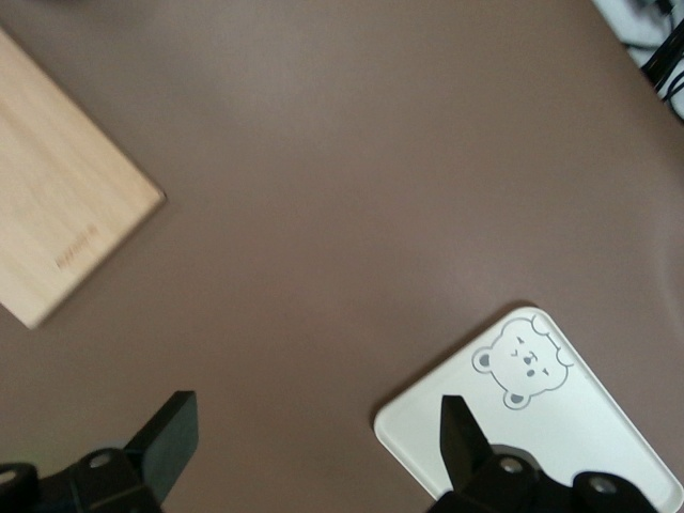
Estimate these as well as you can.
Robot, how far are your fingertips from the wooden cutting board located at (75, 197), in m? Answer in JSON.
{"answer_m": 0.445}
